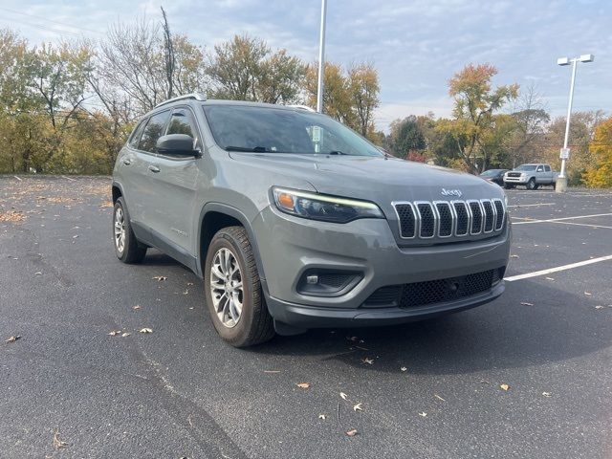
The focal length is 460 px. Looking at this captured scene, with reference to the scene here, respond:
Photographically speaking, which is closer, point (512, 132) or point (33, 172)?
point (33, 172)

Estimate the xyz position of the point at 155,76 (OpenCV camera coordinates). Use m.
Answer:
(-9.58, -9.76, 29.41)

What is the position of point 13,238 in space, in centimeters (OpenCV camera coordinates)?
(-446, 14, 706)

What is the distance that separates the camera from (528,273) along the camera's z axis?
5727 millimetres

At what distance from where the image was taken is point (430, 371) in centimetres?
302

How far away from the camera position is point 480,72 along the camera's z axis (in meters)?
42.6

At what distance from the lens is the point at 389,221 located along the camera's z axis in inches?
106

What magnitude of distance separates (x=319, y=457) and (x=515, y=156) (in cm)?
5656

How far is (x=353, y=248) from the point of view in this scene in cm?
264

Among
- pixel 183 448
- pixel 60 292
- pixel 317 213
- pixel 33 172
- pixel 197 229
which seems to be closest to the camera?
pixel 183 448

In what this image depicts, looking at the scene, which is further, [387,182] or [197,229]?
[197,229]

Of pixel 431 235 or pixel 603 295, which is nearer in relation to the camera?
pixel 431 235

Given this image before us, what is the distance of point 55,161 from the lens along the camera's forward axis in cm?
2964

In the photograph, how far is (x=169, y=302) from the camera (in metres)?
4.27

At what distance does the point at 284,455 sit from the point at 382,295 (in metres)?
1.05

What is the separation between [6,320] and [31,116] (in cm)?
2927

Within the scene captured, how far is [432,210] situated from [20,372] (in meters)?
2.73

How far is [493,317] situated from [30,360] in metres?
3.61

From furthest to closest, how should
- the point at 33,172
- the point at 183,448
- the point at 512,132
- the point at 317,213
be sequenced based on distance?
the point at 512,132 > the point at 33,172 > the point at 317,213 > the point at 183,448

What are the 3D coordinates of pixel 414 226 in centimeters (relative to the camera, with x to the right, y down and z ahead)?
(65, -2, 276)

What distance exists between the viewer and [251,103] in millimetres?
4445

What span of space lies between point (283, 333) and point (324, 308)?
41cm

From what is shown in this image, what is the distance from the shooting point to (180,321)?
149 inches
